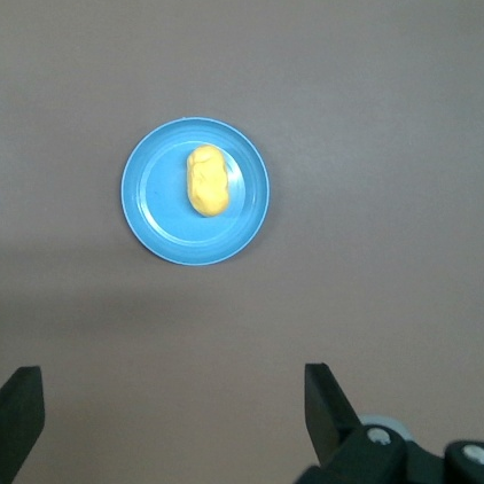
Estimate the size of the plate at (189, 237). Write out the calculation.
True size ≈ 19.7 cm
Opposite edges: (195, 117), (195, 264)
Apparent size = 264 - 117 = 147 px
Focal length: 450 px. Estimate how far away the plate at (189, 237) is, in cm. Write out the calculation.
Distance = focal length · true size / apparent size = 450 · 19.7 / 147 = 60.3 cm
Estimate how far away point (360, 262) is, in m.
0.617
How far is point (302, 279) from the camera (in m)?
0.619
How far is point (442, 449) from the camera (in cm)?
62.5
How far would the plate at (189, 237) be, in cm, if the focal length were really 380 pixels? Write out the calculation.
Distance = focal length · true size / apparent size = 380 · 19.7 / 147 = 50.9 cm
